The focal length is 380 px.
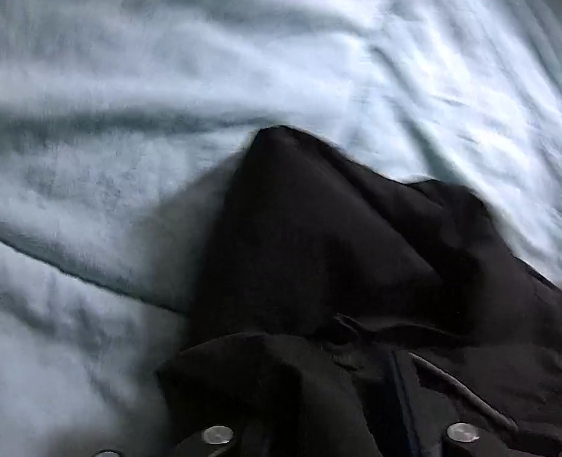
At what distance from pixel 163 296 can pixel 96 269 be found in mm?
33

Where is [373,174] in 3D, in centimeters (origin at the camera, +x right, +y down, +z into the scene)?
(4.7, -2.8, 18.9)

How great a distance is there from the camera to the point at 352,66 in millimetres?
228

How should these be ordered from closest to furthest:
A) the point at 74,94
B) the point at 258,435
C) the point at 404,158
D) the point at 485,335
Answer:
the point at 258,435 < the point at 74,94 < the point at 485,335 < the point at 404,158

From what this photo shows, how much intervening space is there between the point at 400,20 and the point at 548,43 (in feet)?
1.089

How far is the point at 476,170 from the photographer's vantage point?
0.300 m

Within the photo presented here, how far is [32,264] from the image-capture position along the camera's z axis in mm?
131

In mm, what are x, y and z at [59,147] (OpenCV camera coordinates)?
(-95, -36, 138)

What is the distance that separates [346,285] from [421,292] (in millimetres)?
41

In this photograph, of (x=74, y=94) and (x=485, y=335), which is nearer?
(x=74, y=94)

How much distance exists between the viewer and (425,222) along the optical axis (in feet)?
0.612

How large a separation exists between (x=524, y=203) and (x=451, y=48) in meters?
0.191

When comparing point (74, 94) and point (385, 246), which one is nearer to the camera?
point (74, 94)

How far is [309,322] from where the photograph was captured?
0.510 feet

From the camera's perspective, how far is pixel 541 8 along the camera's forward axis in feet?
1.226

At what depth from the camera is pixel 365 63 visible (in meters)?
0.234

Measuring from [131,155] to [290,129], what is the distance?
2.98 inches

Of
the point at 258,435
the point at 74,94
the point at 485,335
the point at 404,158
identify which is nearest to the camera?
the point at 258,435

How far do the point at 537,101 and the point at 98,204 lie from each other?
490mm

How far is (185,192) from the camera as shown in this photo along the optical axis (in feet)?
0.553

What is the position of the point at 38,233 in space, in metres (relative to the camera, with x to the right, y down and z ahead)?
(-0.101, 0.000, 0.133)

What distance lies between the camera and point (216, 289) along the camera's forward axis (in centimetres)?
15.2
